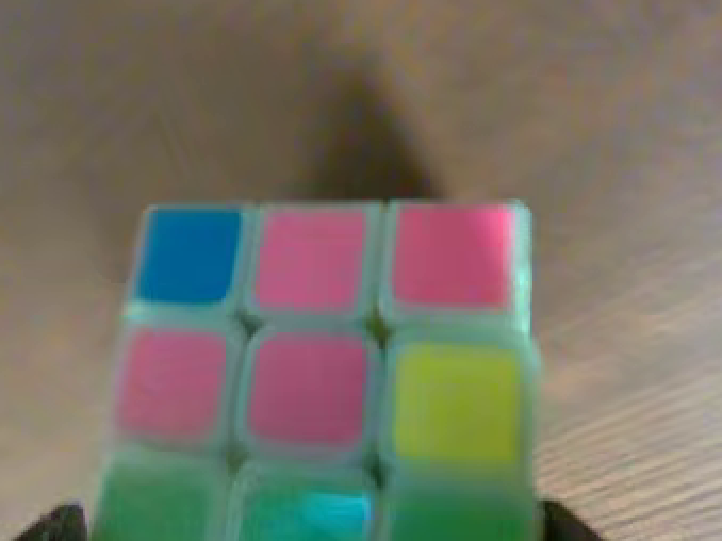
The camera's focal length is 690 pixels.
What's the cube at column 316, row 250's width, in cm? Number only. -> 1.6
What's the camera depth reading for the cube at column 316, row 250, in cm? Number only. -> 9.1
